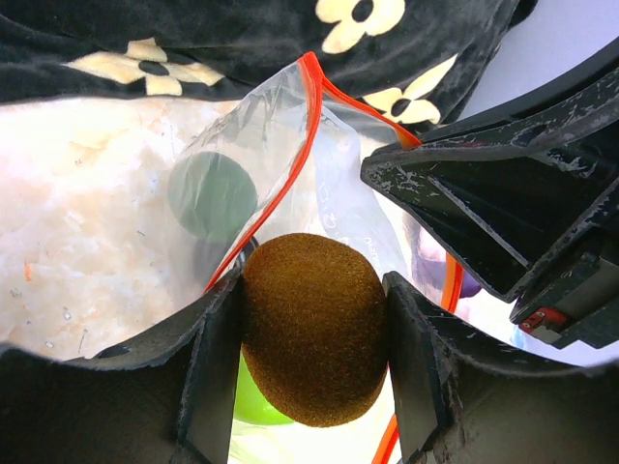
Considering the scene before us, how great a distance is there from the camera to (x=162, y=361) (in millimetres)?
68

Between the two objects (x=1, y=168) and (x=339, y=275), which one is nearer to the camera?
(x=339, y=275)

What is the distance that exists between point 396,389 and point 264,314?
0.049m

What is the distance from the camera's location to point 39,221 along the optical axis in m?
0.308

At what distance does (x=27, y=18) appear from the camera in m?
0.321

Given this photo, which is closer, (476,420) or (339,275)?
(476,420)

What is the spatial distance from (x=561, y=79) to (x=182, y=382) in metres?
0.127

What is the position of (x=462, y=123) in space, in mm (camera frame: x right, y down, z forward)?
(52, -38, 132)

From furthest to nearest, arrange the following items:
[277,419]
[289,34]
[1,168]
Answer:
[289,34] → [1,168] → [277,419]

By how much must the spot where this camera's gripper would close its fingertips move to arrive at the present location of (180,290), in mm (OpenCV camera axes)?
(-130, 37, 213)

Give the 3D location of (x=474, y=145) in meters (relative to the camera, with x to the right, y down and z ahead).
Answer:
(0.050, -0.027, 0.116)

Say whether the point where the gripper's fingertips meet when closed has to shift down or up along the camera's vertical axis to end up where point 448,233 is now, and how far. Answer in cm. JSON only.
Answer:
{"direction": "up", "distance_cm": 1.9}

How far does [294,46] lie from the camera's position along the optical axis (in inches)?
15.62

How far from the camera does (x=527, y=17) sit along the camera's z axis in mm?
584

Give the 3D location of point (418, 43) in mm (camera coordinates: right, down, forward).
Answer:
(124, -227, 448)

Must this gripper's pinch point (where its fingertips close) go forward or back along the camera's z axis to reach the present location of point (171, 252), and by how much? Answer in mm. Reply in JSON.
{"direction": "forward", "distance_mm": 218}

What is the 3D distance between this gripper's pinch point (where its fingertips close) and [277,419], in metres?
0.145

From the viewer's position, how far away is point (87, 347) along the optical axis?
0.306 metres

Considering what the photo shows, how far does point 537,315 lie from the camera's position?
12.1 centimetres

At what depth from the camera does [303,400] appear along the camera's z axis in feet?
0.384

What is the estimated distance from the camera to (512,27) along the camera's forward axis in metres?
0.603

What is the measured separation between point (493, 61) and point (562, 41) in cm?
10.2

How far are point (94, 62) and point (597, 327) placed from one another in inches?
16.98

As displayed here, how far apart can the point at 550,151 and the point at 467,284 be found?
0.489 m

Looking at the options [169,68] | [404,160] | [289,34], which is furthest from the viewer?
[169,68]

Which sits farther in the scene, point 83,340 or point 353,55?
point 353,55

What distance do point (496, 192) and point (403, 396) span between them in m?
0.072
